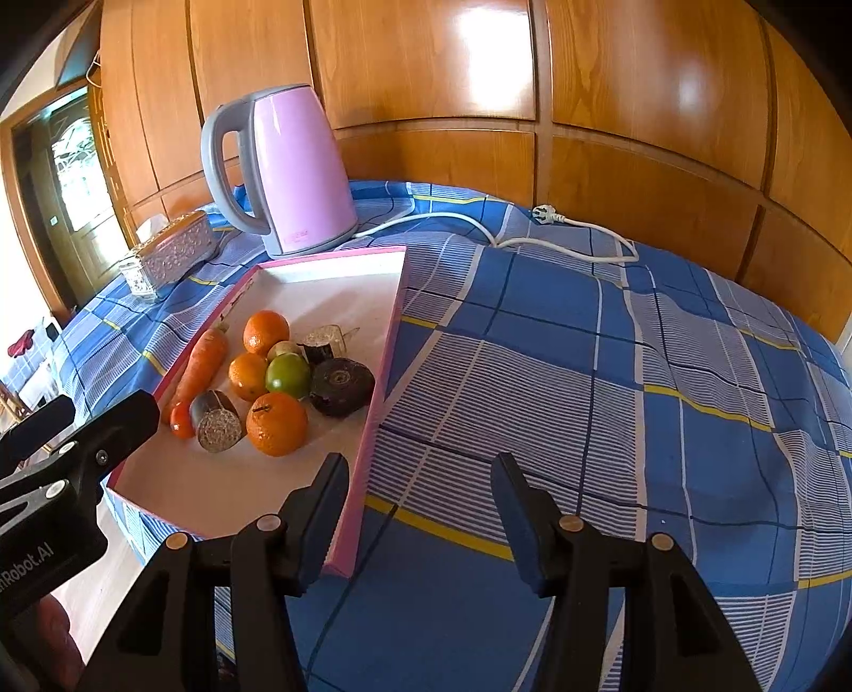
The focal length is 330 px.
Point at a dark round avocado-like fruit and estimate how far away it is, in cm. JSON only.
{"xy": [341, 385], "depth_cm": 19.6}
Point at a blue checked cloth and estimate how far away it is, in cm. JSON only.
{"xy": [649, 393], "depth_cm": 20.8}
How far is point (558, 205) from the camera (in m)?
0.420
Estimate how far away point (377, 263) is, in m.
0.323
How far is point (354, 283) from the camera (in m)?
0.324
